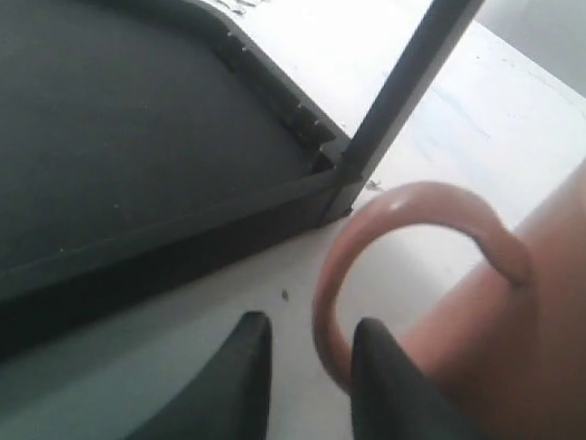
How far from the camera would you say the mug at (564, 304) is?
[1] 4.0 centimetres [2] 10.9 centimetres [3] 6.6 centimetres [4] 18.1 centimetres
[2]
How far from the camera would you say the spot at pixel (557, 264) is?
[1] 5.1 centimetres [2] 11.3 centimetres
[2]
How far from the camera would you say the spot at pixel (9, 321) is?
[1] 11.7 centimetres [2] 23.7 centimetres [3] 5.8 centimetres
[1]
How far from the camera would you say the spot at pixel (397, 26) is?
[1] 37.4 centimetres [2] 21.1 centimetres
[1]
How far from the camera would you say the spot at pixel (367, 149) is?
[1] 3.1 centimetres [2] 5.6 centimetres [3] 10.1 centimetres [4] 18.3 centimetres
[4]
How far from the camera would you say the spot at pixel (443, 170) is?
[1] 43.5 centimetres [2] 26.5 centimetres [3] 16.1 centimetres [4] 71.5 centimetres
[2]
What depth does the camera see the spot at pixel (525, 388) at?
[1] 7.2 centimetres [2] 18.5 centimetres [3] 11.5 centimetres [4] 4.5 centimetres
[3]
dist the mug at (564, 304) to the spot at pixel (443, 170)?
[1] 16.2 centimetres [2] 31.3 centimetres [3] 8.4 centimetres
[1]
